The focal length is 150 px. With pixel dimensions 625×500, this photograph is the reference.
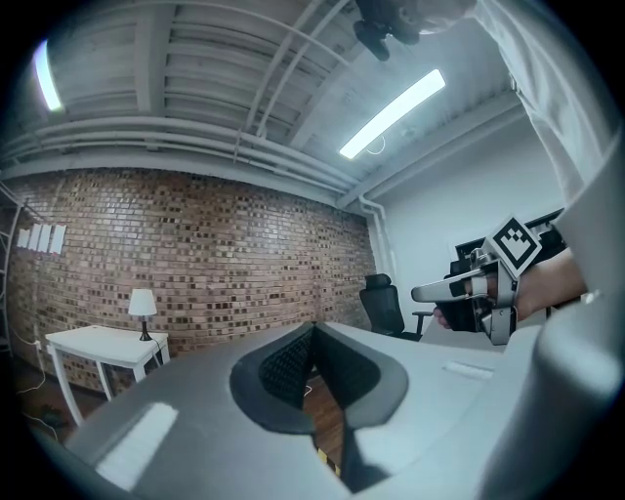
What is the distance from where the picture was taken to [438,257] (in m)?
1.746

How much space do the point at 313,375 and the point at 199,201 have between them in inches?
91.67

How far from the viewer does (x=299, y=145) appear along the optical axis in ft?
5.076

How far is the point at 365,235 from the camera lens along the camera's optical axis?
2.759m

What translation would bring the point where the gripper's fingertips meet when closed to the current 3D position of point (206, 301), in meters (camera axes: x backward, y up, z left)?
(-1.003, -0.420, 0.945)

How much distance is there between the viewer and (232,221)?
4.748 feet

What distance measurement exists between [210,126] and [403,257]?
3.017 meters

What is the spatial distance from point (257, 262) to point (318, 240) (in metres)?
0.907

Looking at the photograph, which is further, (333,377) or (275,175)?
(275,175)

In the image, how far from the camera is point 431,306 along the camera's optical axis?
1.747 meters

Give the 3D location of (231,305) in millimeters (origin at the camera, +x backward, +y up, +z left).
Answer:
(-1228, -531, 742)

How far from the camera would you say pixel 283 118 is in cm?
143.9

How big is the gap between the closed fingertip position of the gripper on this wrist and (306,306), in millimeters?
1669

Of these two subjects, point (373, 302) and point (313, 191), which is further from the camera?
point (313, 191)

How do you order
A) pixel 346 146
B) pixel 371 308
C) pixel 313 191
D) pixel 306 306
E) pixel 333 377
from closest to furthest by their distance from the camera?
1. pixel 333 377
2. pixel 346 146
3. pixel 371 308
4. pixel 306 306
5. pixel 313 191

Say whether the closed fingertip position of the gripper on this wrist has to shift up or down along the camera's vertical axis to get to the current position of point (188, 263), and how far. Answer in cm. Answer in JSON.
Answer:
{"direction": "down", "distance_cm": 8.2}

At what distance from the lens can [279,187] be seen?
192.0 centimetres

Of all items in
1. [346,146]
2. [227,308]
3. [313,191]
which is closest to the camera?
[227,308]

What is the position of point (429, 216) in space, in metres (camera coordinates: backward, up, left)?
(-1.894, 0.494, -1.810)

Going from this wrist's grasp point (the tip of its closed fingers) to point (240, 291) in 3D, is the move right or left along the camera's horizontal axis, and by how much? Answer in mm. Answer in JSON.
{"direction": "left", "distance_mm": 690}

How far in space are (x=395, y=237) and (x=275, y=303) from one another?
2.113 metres

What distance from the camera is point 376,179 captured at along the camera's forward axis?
1.921 m

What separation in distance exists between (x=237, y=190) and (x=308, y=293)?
4.849 feet

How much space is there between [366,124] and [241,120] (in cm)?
139.6

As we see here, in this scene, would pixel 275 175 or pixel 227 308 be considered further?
pixel 275 175

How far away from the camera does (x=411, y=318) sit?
1934 millimetres

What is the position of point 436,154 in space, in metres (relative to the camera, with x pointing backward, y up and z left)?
(-1.315, 1.161, -1.539)
